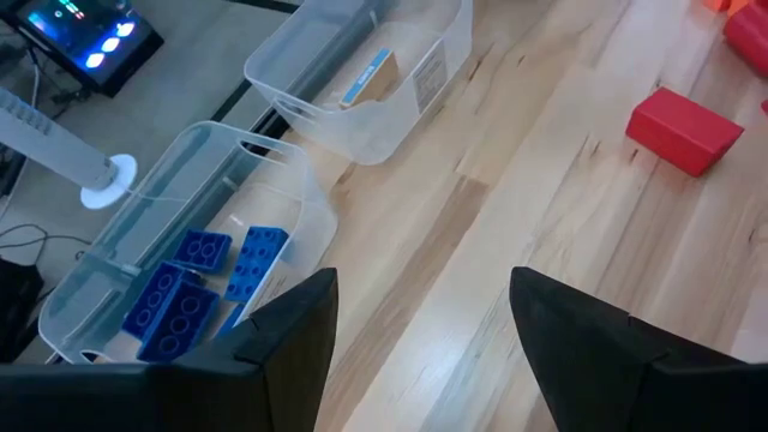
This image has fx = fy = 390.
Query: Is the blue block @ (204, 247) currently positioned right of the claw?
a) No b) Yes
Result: a)
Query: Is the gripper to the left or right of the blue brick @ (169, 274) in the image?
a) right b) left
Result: a)
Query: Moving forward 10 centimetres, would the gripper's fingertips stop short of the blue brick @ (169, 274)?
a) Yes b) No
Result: a)
